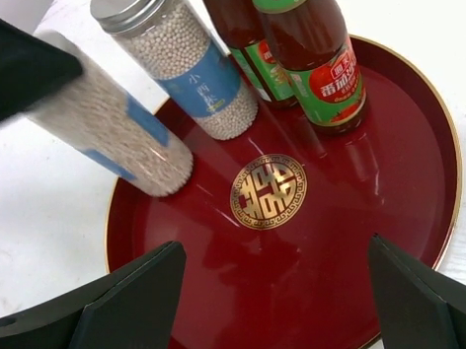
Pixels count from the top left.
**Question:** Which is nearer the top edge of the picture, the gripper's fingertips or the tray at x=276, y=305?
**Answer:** the gripper's fingertips

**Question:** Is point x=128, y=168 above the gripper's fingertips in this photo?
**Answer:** yes

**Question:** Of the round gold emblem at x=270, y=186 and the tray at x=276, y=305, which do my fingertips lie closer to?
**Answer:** the tray

